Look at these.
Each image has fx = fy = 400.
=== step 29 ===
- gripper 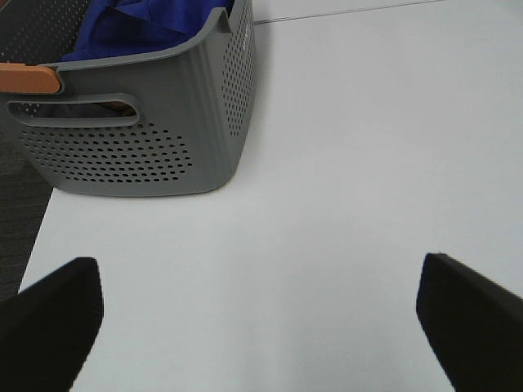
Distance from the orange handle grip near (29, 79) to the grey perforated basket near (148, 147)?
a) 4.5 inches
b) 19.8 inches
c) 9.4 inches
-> a) 4.5 inches
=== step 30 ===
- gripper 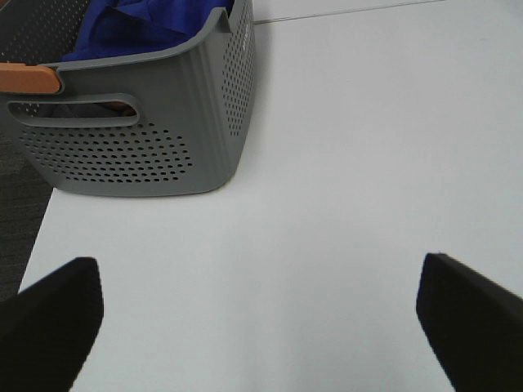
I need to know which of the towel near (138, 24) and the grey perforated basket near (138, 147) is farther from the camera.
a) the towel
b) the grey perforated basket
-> a) the towel
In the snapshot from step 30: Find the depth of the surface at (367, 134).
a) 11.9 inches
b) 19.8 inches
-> b) 19.8 inches
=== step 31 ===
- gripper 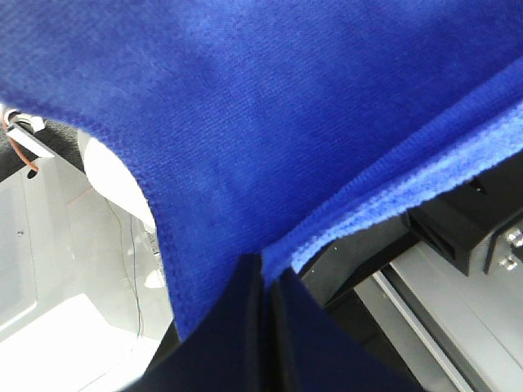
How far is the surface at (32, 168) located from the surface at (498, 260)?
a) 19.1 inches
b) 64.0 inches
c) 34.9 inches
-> c) 34.9 inches
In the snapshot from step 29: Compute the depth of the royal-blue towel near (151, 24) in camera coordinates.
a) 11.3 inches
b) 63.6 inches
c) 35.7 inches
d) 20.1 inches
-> d) 20.1 inches
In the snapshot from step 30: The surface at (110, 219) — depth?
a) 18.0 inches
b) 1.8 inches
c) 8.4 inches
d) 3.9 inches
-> a) 18.0 inches
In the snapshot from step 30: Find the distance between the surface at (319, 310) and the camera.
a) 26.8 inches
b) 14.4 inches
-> b) 14.4 inches
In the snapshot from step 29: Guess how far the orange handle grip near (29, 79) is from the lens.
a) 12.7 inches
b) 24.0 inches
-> a) 12.7 inches
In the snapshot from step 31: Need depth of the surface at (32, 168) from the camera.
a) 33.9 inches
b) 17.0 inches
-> a) 33.9 inches
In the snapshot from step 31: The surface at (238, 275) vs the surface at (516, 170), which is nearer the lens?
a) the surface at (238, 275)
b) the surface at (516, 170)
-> a) the surface at (238, 275)
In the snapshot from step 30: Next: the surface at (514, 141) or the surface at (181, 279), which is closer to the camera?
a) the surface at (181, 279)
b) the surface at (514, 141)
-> a) the surface at (181, 279)
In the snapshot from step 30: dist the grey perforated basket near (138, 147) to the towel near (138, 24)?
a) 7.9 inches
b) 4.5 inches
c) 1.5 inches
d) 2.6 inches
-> a) 7.9 inches
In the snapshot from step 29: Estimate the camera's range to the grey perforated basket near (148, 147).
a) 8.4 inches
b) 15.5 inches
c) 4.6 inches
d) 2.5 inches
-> b) 15.5 inches
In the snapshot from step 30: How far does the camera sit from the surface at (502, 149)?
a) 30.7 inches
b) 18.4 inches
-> b) 18.4 inches
